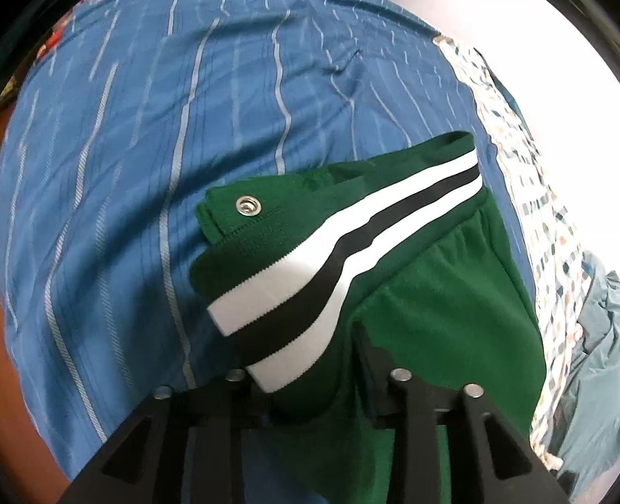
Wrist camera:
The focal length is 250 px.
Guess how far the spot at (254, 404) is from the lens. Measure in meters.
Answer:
0.068 m
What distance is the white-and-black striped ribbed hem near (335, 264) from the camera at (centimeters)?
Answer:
10.2 cm
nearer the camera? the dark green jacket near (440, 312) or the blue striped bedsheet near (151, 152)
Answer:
the blue striped bedsheet
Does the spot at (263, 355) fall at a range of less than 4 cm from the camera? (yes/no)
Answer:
no
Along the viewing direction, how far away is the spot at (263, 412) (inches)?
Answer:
2.5 in
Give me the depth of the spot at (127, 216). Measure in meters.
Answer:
0.094 m
